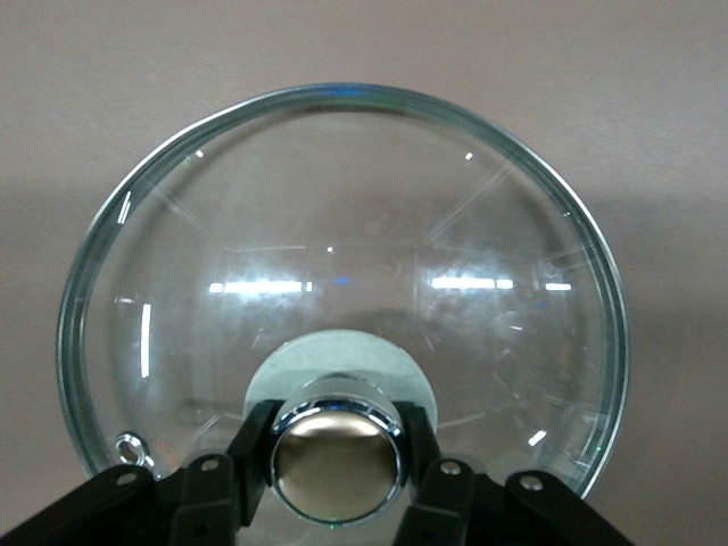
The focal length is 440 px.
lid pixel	[342, 250]
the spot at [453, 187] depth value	7.7 inches
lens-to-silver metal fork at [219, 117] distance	Can't see any silver metal fork
